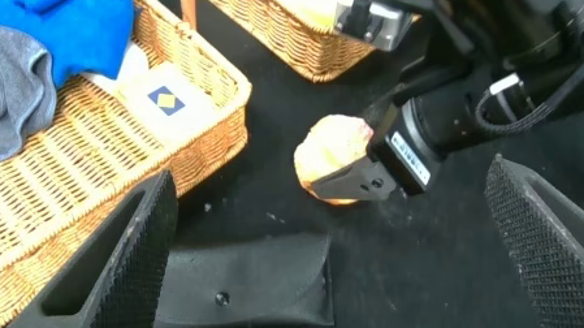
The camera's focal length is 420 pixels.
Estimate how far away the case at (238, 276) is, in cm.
29.7
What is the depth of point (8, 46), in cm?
35.0
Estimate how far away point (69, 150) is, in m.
0.36
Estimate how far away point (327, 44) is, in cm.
41.1
